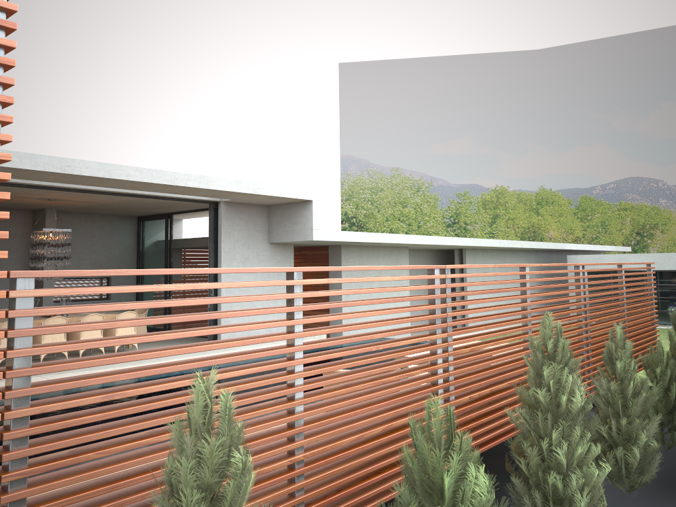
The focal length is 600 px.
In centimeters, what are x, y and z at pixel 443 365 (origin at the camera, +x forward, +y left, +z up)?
(531, -92, -97)

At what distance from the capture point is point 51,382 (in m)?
2.83

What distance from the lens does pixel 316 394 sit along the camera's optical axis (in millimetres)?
4141

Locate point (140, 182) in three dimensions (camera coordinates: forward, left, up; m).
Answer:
(10.53, 3.47, 1.25)

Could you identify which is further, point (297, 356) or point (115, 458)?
point (297, 356)

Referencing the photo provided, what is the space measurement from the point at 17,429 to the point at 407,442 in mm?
3008

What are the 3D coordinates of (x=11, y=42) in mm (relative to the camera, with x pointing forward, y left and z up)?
(2623, 1463, 942)

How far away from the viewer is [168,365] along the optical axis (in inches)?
128

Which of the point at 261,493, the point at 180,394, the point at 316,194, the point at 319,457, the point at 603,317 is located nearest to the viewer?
the point at 180,394

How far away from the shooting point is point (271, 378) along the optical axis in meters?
3.79

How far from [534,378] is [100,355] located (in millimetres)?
3601

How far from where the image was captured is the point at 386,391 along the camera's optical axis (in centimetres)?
467

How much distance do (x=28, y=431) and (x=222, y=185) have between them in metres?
9.36

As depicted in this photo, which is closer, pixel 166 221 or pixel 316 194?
pixel 316 194

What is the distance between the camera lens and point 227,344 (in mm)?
3524

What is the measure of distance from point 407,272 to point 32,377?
11.7 metres

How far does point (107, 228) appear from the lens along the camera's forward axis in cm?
1664

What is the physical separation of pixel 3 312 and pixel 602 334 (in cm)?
823

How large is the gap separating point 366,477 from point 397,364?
0.85m

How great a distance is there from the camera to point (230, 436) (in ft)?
7.75

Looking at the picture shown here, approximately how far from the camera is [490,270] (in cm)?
2346

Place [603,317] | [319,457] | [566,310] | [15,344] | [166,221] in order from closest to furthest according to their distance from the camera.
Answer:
[15,344] → [319,457] → [566,310] → [603,317] → [166,221]
